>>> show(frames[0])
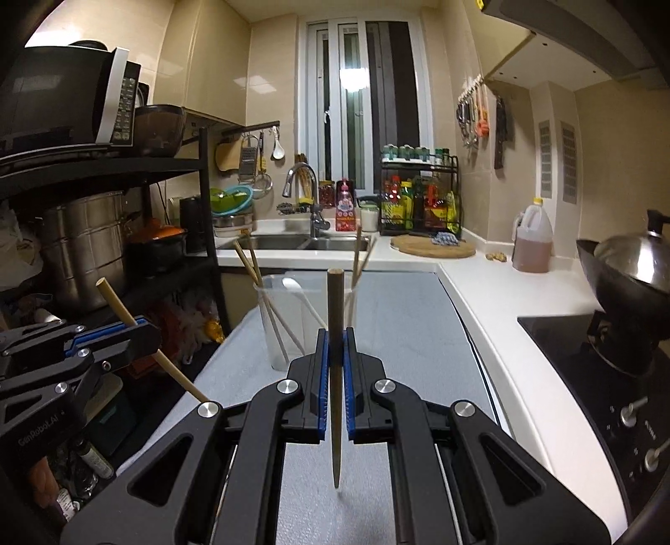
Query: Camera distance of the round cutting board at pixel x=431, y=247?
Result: 90.7 centimeters or so.
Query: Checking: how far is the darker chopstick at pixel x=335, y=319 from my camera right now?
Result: 10.7 centimeters, roughly.
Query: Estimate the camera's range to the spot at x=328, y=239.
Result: About 127.2 centimeters from the camera.
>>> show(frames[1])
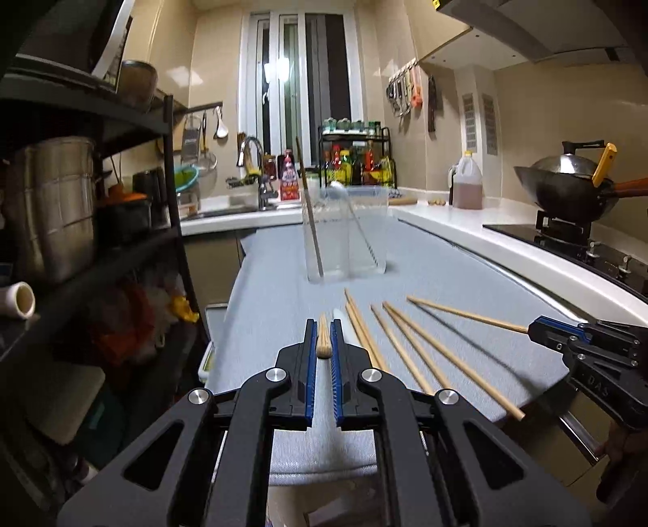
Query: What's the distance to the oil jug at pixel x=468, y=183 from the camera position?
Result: Somewhere near 85.9 centimeters.
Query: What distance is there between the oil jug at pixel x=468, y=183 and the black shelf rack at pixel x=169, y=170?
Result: Estimated: 113.7 centimeters.
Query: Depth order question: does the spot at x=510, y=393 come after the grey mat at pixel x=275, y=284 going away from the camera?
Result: no
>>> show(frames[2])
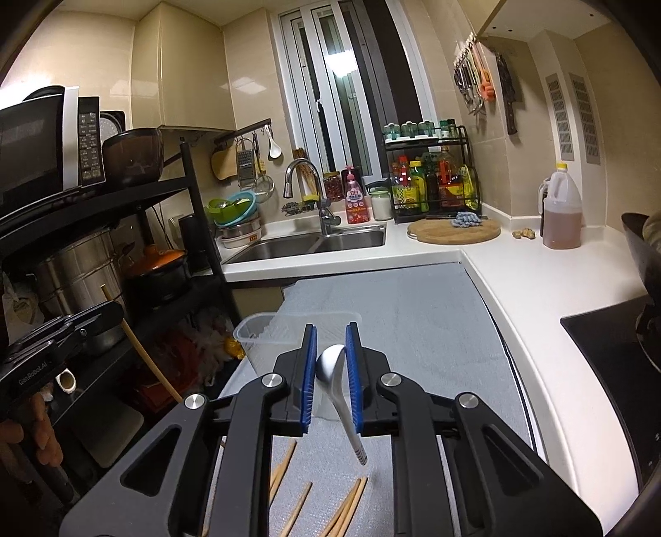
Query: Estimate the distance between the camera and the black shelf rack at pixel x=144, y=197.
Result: I'd estimate 54.0 centimeters.
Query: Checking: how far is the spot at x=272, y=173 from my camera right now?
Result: The camera is 128.9 centimeters from the spot at x=272, y=173.
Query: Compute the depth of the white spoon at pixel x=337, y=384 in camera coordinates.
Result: Close to 11.2 centimeters.
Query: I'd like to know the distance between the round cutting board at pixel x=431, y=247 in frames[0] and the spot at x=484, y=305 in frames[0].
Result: I'd say 44.8 centimeters.
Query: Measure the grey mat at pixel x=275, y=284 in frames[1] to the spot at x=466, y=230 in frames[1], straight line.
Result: About 45.1 centimeters, straight-line.
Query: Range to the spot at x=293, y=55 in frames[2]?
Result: 109.4 centimeters from the camera.
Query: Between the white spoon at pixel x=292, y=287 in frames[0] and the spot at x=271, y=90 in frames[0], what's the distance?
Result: My estimate is 142.5 centimeters.
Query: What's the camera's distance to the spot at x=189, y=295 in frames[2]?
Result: I'd estimate 73.7 centimeters.
